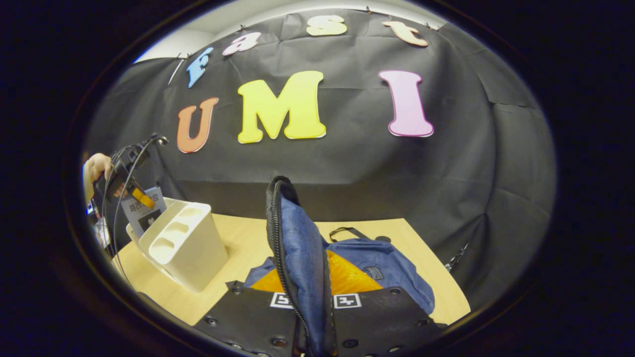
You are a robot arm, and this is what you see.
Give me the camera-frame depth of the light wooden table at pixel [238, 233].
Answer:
Roughly 521 millimeters.
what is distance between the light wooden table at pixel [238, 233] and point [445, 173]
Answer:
Roughly 851 millimeters.
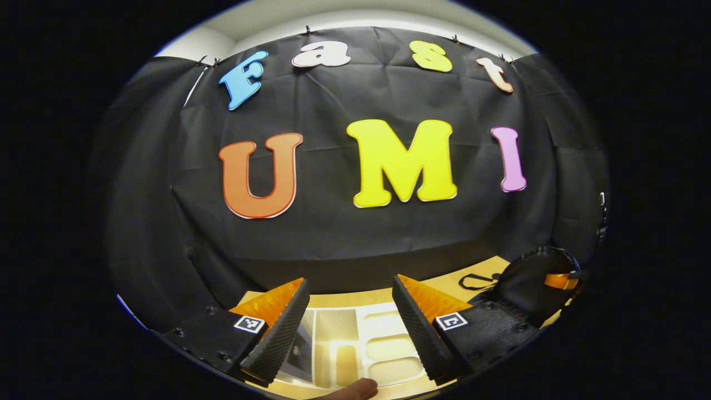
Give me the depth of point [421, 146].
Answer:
Roughly 501 millimeters.
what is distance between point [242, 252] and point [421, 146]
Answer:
Roughly 703 millimeters.
